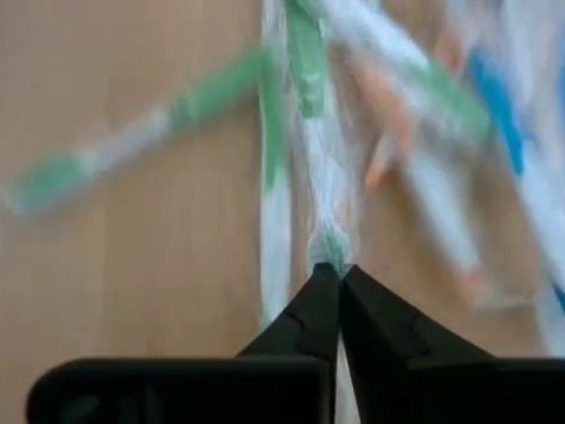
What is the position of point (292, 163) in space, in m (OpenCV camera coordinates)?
(0.005, -0.021, 0.168)

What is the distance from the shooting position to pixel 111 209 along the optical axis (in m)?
0.158

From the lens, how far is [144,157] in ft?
0.541

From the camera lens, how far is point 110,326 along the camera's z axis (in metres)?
0.146

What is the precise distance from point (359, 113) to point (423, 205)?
5.2 centimetres

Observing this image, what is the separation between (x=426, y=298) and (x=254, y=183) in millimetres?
91

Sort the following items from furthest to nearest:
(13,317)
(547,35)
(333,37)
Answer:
(547,35)
(333,37)
(13,317)

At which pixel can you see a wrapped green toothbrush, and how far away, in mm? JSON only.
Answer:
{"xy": [326, 177], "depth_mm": 159}

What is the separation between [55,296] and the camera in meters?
0.147

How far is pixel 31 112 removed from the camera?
164 mm

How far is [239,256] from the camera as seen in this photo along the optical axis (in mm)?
159

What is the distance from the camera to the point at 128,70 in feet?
0.573

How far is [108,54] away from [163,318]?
0.395 ft

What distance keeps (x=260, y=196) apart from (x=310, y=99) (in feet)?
0.157

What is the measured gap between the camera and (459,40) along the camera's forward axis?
193mm

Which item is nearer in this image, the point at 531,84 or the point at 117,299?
the point at 117,299

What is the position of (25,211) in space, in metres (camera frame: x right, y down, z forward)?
(-0.101, 0.000, 0.153)

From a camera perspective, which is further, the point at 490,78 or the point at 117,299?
the point at 490,78
